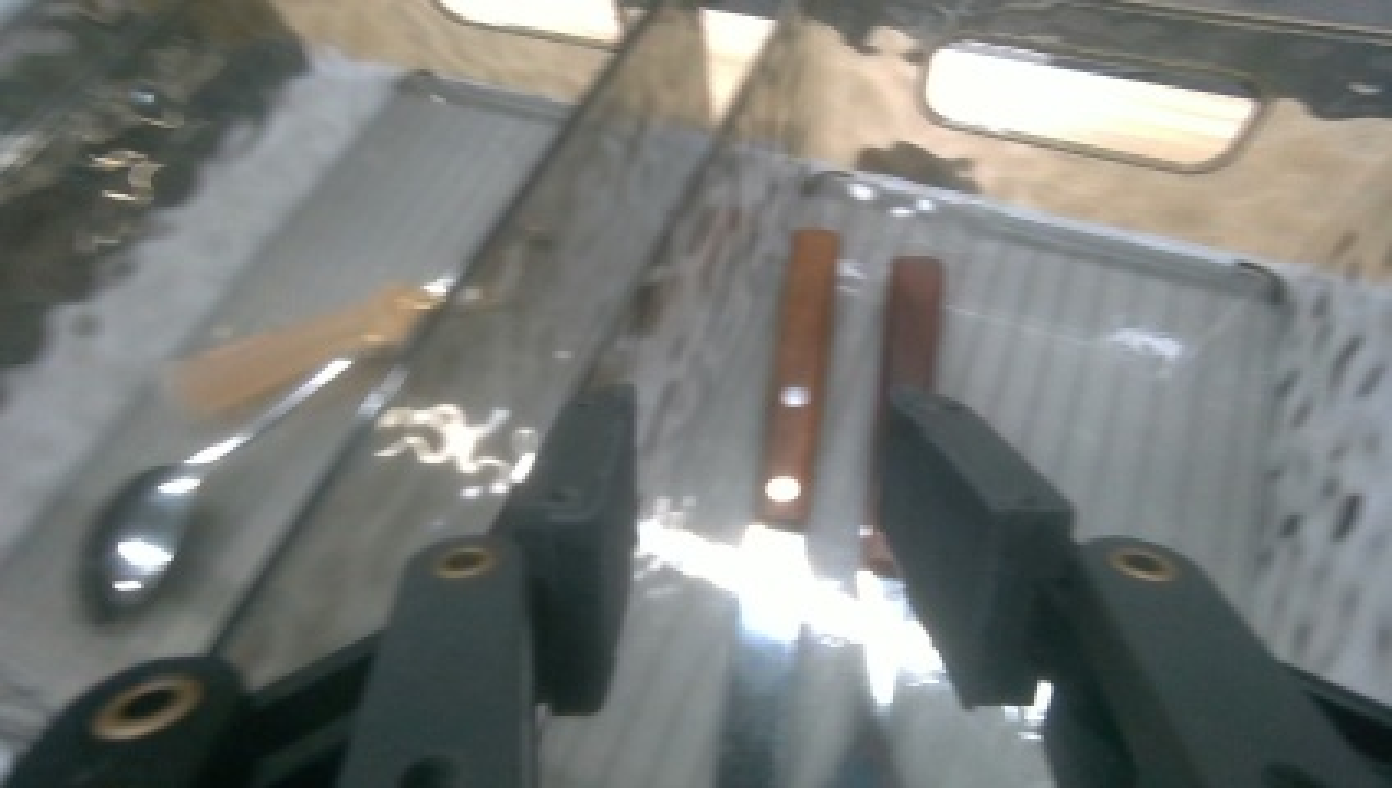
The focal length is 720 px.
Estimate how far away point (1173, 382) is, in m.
0.202
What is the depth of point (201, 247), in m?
0.252
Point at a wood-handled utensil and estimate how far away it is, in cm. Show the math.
Location: (799, 375)
Edge pixels: (771, 374), (823, 381)
Apparent span = √((823 - 771)² + (381 - 374)²) = 52 px
Real span ≈ 1.5 cm
Depth = focal length × real span / apparent span = 720 × 1.5 / 52 = 20.8 cm
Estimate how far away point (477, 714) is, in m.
0.052
